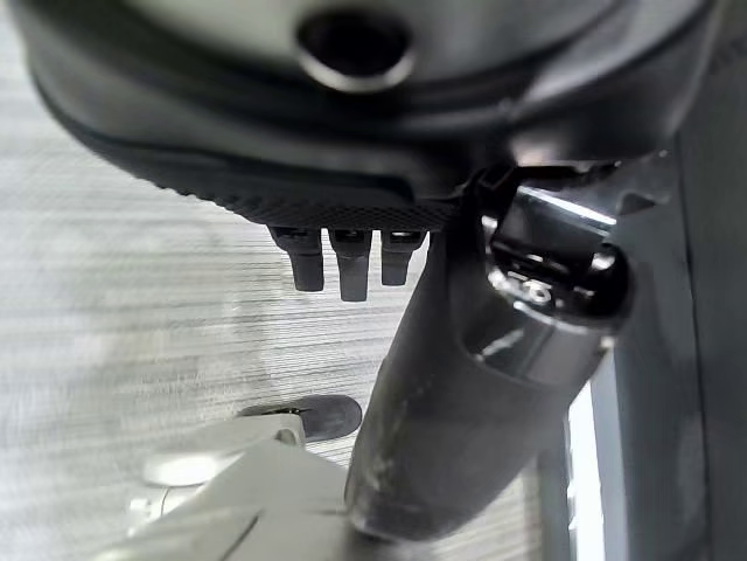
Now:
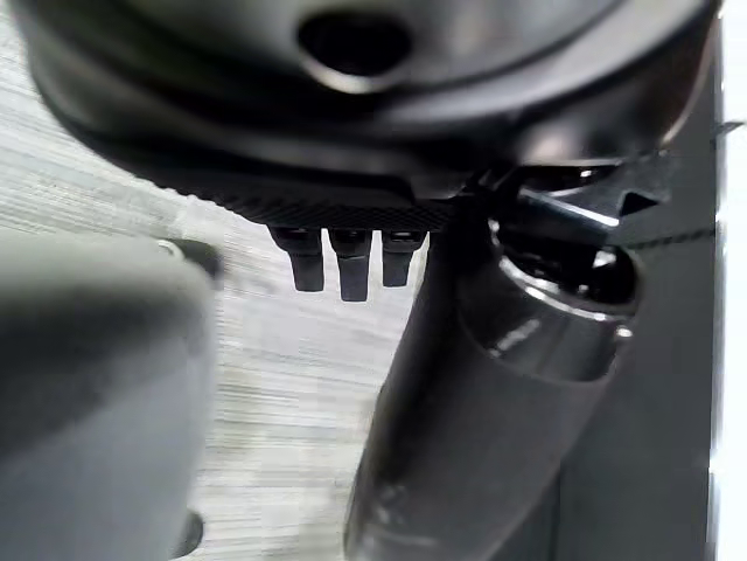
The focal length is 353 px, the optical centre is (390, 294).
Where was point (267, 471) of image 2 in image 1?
hidden
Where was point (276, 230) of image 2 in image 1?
on the gripper
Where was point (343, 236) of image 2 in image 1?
on the gripper
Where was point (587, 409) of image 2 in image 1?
on the gripper
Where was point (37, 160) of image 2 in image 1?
hidden
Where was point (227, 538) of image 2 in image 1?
hidden
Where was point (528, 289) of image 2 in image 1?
moved
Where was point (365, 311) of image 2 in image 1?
hidden
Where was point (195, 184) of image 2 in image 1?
on the gripper
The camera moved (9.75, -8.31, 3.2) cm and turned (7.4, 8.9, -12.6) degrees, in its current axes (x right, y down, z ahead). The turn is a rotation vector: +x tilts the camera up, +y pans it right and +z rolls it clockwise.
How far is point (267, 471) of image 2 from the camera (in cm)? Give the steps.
Match in image 1: hidden, so can't triangulate
Depth ~ 61.4 cm
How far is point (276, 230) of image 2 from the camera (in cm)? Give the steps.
Match in image 1: it moves with the camera, so can't triangulate
Depth ~ 12.2 cm
